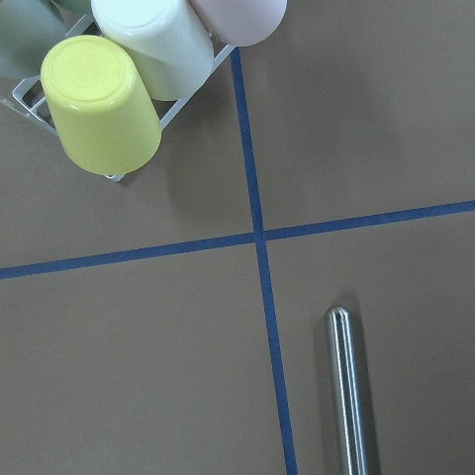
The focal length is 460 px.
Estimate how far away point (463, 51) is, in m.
0.453
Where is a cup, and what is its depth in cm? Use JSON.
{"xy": [161, 34], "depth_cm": 30.2}
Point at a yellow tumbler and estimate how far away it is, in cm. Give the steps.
Pixel: (104, 116)
Edge pixels: (70, 38), (127, 171)
Size in the image = sqrt((127 - 70)^2 + (171 - 38)^2) = 145 px
Actual size ≈ 9.8 cm
Depth = focal length * actual size / size in the image = 460 * 9.8 / 145 = 31.1 cm
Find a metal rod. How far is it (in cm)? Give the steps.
Pixel: (339, 322)
Edge pixels: (334, 392), (359, 389)
Size in the image = sqrt((359 - 334)^2 + (392 - 389)^2) = 25 px
Actual size ≈ 2.2 cm
Depth = focal length * actual size / size in the image = 460 * 2.2 / 25 = 40.5 cm
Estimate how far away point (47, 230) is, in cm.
43.5
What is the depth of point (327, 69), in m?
0.450
